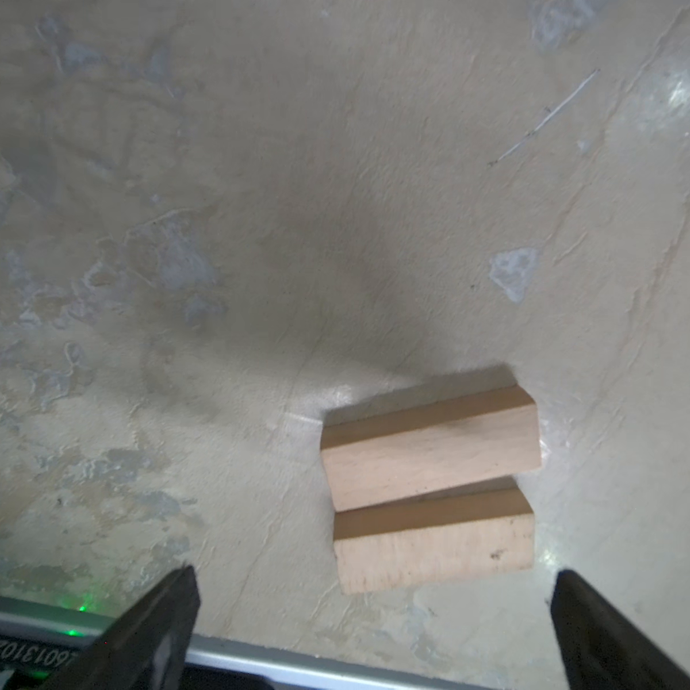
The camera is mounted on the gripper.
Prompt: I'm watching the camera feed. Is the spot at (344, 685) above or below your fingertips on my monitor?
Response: below

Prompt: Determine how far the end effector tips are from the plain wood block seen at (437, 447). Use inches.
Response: 1.9in

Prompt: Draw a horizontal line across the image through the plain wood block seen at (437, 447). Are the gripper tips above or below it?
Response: below

